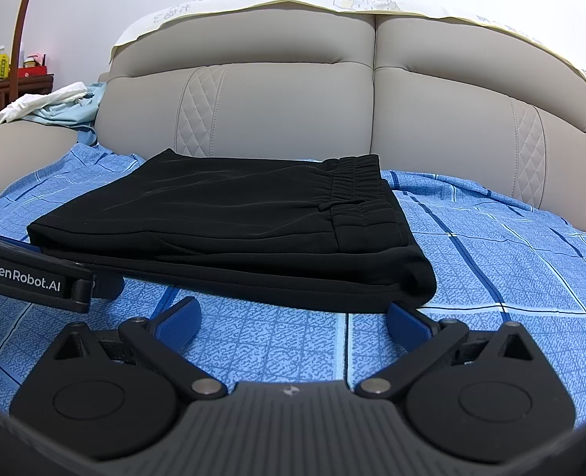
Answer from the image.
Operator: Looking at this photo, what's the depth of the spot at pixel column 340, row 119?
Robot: About 480 millimeters.
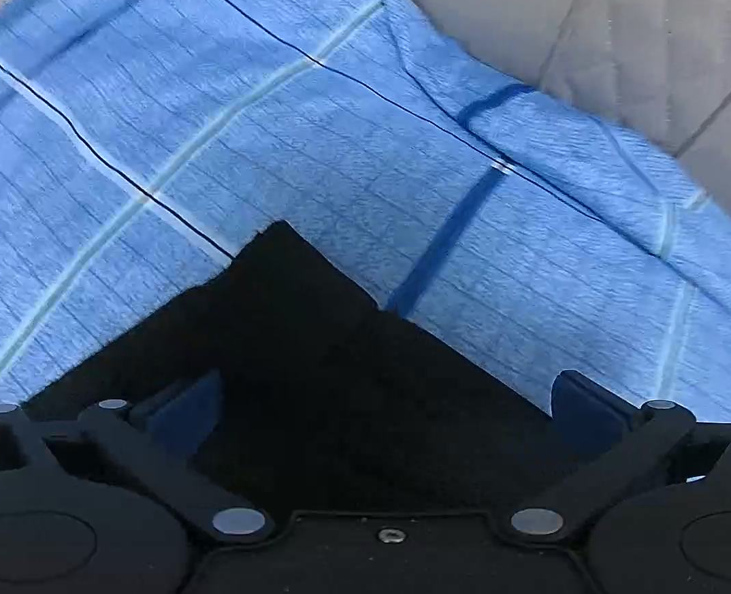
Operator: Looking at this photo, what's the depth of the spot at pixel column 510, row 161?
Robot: About 206 millimeters.
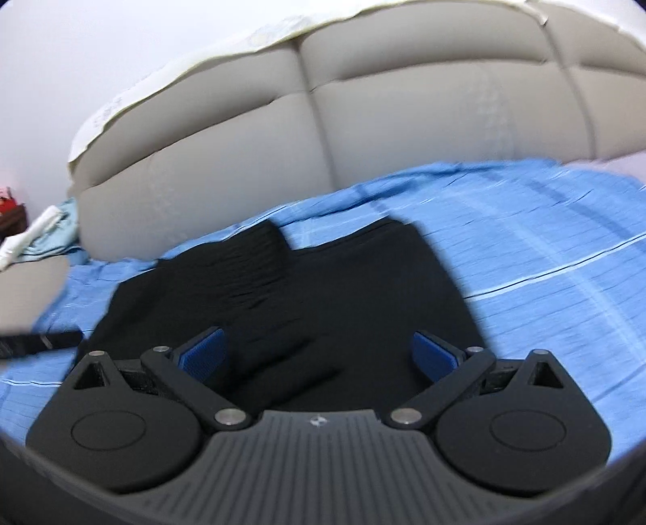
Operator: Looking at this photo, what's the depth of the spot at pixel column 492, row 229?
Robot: About 253 millimeters.
